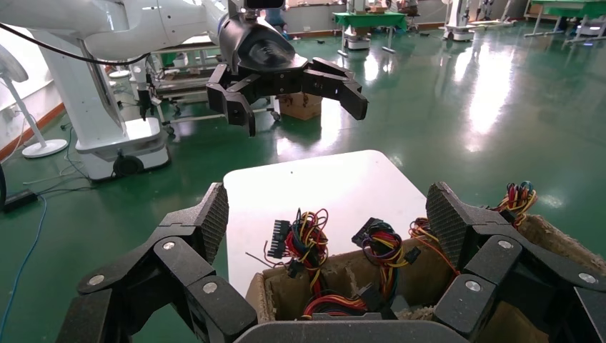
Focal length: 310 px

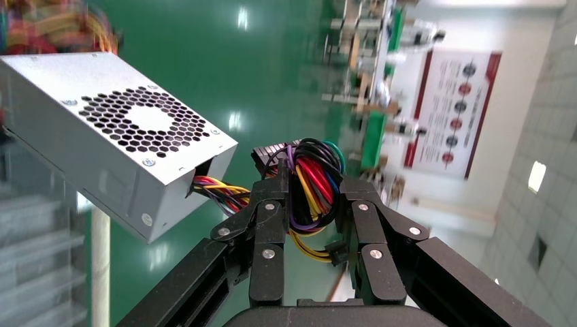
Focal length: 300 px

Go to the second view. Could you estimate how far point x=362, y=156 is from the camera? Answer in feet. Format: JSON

{"value_ft": 26.3}

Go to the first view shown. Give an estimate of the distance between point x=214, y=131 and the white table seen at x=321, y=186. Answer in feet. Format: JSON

{"value_ft": 6.7}

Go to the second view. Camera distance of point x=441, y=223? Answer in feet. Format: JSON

{"value_ft": 28.8}

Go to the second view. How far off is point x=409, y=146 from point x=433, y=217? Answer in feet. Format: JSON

{"value_ft": 7.4}

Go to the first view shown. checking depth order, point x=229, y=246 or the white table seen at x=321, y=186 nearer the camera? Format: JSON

{"value": "point x=229, y=246"}

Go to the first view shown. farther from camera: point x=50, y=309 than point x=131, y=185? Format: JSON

{"value": false}

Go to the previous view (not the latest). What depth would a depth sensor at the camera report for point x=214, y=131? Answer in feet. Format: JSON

{"value_ft": 8.9}

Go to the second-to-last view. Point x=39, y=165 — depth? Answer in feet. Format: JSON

{"value_ft": 7.8}

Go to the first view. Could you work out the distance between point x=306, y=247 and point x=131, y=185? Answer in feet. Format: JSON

{"value_ft": 6.9}

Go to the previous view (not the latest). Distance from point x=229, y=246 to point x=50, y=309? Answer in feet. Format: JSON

{"value_ft": 3.9}

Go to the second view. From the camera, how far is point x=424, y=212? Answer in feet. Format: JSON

{"value_ft": 29.4}

